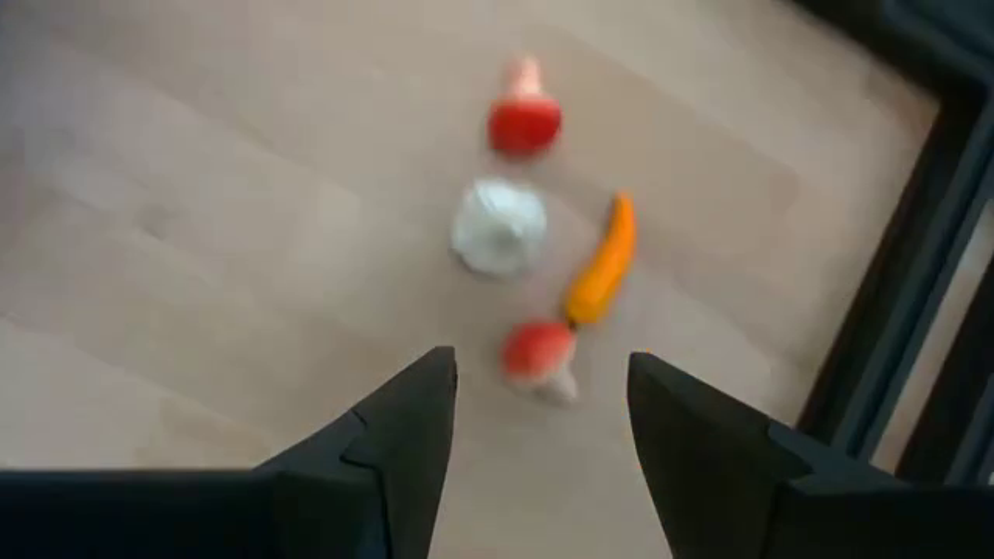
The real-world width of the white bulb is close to 35 millimetres.
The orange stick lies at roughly 193 millimetres from the camera.
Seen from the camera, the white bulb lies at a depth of 180 millimetres.
